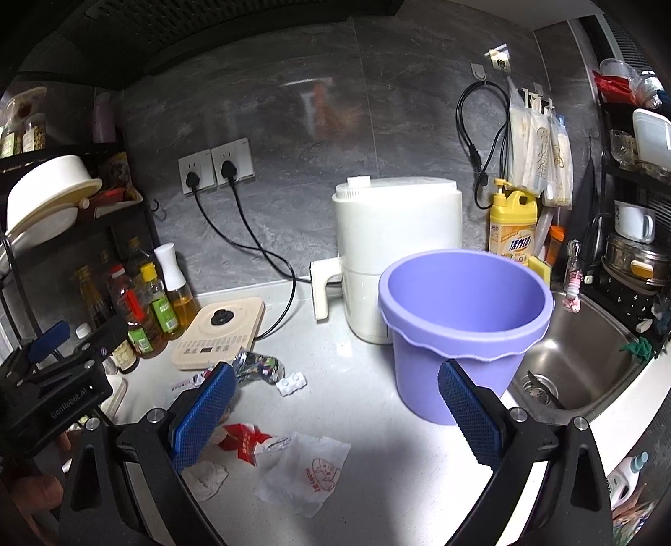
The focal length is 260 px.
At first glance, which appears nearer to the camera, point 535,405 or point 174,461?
point 174,461

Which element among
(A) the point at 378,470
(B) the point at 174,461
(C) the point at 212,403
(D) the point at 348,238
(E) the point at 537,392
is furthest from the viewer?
(E) the point at 537,392

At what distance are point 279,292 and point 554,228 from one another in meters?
0.79

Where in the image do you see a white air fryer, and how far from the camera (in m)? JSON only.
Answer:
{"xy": [394, 252], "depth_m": 0.345}

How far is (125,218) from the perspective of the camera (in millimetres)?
486

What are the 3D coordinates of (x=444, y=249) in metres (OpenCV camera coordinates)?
(0.152, -0.054, 0.335)

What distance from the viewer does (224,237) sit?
55.2 cm

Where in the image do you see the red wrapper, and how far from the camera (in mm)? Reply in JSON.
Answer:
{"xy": [245, 440], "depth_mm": 264}

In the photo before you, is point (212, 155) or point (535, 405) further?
point (212, 155)

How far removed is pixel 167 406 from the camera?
13.40 inches

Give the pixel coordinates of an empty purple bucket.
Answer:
(461, 331)

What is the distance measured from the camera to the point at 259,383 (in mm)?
389

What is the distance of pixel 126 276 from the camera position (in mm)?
422

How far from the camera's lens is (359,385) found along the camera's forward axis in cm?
36.2

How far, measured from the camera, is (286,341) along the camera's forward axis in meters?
0.48

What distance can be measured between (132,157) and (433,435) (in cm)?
82.3

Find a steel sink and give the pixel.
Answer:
[579,356]

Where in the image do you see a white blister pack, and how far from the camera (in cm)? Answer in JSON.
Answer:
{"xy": [292, 383], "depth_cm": 35.6}

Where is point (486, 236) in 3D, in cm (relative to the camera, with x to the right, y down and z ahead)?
(39.8, -13.6, 58.9)

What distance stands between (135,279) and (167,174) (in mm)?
254

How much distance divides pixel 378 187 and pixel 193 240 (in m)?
0.46

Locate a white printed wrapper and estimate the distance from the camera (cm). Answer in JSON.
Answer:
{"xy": [306, 471], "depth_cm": 24.0}

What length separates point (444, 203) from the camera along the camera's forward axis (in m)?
0.32
